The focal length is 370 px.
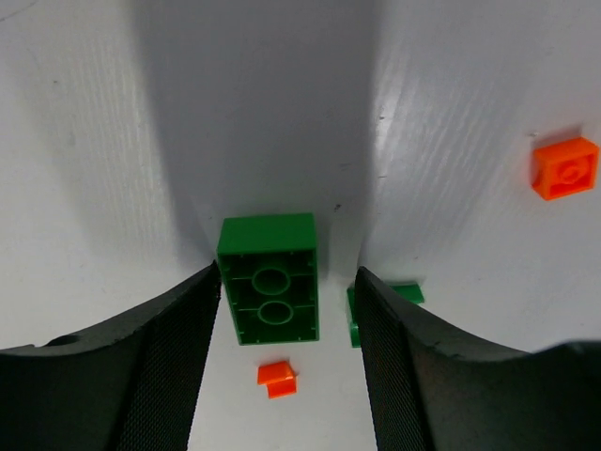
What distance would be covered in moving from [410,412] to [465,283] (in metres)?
0.10

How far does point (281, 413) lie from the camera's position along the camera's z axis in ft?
0.72

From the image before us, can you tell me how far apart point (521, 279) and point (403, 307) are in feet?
0.30

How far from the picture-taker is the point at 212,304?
0.14 meters

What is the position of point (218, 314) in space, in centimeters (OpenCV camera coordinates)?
(-3.7, 3.9, 16.6)

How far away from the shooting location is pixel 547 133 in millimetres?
119

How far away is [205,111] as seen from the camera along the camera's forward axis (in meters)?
0.11

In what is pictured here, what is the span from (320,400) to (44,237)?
16.4 centimetres

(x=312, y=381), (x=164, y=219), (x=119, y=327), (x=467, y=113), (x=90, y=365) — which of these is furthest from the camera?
(x=312, y=381)

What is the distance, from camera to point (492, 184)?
12.9 centimetres

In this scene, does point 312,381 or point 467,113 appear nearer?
point 467,113

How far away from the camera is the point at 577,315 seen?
0.572 ft

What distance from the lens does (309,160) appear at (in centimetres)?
12.2

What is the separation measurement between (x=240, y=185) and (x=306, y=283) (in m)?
0.04

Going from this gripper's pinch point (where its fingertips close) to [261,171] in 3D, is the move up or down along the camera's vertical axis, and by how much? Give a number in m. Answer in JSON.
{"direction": "up", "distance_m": 0.037}

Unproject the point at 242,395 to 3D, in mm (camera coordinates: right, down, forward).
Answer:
(-32, 95, 207)

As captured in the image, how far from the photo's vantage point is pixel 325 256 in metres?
0.15

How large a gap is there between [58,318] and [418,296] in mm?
160

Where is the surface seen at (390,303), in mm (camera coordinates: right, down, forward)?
(25, 21, 102)

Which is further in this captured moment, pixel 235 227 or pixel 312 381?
pixel 312 381

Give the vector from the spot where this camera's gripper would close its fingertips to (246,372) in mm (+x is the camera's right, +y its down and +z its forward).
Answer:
(-22, 59, 45)

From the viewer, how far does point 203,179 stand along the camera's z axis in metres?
0.12

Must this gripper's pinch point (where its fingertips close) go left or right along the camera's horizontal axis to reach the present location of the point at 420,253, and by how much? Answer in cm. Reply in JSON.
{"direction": "right", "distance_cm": 5.5}

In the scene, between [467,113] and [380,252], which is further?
[380,252]

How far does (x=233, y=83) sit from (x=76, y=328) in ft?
0.45

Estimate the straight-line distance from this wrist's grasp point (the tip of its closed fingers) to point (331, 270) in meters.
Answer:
0.02

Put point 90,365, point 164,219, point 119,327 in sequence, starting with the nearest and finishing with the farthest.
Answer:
point 90,365
point 119,327
point 164,219
